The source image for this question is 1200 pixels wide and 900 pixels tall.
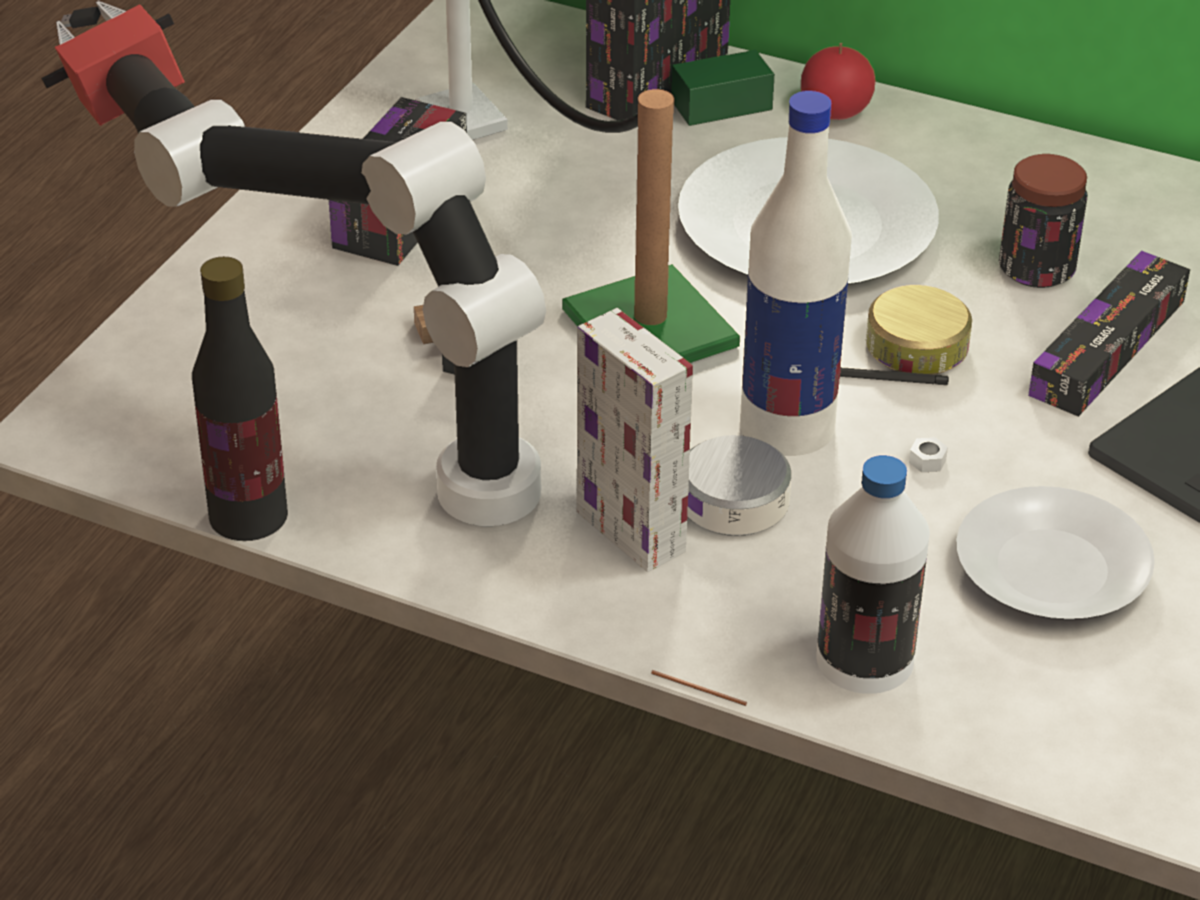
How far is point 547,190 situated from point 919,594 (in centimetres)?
66.9

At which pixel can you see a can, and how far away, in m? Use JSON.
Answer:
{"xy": [918, 329], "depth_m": 2.067}

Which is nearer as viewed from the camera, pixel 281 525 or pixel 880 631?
pixel 880 631

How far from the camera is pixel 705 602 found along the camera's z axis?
187.0cm

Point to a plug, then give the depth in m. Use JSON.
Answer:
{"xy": [82, 17], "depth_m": 2.106}

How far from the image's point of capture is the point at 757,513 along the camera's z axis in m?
1.910

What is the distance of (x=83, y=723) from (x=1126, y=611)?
135.1 centimetres

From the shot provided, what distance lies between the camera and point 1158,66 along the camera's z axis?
2.297 meters

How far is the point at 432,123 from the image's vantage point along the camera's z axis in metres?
2.222

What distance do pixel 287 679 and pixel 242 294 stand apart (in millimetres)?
1125

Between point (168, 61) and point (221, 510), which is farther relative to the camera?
point (168, 61)

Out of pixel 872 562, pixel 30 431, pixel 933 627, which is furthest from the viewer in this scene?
pixel 30 431

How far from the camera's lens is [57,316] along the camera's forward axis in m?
3.372

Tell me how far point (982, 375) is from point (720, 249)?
25.9 centimetres

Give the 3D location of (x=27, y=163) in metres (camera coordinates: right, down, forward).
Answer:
(-0.819, -0.410, 3.648)

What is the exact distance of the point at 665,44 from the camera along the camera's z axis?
7.708 feet

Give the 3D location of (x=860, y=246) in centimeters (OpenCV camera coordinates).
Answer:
(22.6, -17.6, 220.8)

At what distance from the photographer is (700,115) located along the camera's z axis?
2.356 metres

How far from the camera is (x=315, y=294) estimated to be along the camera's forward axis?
84.89 inches
